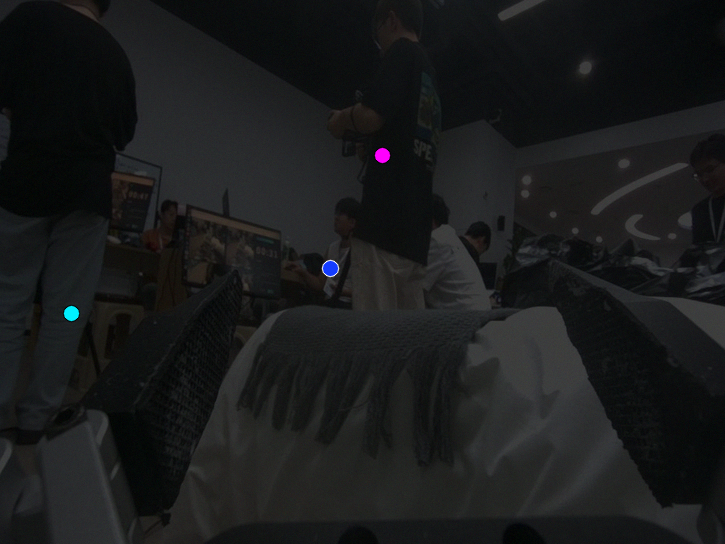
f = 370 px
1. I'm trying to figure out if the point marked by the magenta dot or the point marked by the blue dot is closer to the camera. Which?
the point marked by the magenta dot
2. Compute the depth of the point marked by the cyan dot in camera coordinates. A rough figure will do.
150 centimeters
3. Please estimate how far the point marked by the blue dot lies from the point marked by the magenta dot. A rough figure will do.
135 centimeters
